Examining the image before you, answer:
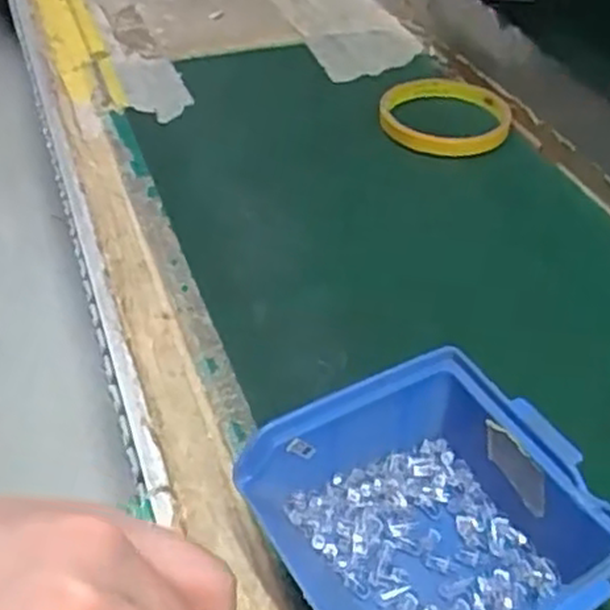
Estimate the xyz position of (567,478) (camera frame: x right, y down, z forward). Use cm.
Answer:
(8.6, 5.7, 25.4)

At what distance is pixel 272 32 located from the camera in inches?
25.03

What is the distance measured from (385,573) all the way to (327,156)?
0.964 ft

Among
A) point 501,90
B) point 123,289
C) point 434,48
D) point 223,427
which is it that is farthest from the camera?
point 434,48

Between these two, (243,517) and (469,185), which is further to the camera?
(469,185)

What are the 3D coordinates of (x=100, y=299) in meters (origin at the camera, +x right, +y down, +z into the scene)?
(-0.100, -0.002, 0.399)

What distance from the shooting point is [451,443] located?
12.20 inches

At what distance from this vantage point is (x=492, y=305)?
16.30 inches

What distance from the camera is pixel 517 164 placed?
0.490 meters

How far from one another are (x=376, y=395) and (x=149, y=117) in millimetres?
318

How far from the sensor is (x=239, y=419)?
33.0 cm

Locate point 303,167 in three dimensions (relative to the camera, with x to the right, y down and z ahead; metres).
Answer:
(0.000, -0.084, 0.487)

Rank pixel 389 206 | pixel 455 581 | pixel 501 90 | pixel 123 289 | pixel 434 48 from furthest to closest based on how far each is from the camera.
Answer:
pixel 434 48 > pixel 501 90 > pixel 389 206 > pixel 123 289 > pixel 455 581

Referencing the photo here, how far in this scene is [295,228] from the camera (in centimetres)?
43.9

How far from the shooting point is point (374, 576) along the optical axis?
27.3 centimetres

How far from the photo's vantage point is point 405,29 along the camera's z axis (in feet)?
2.070

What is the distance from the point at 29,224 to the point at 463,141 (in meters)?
0.362

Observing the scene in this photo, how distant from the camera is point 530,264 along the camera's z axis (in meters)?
0.430

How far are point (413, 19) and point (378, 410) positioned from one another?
16.86 inches

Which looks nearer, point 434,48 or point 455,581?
point 455,581

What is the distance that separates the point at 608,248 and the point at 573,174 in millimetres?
60

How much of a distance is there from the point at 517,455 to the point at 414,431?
48mm

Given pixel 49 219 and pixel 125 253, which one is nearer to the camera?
pixel 125 253
